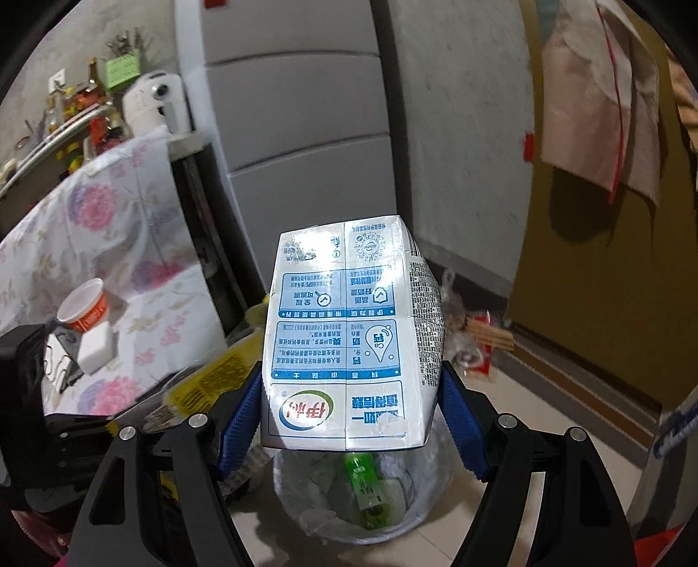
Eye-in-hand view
Measure the width of the white box at pixel 354,335 from the image. (in mm) Probably around 77 mm.
Now find how far the white bag at pixel 309,493 is from the white box at pixel 354,335. (in mm) My estimate is 442 mm.
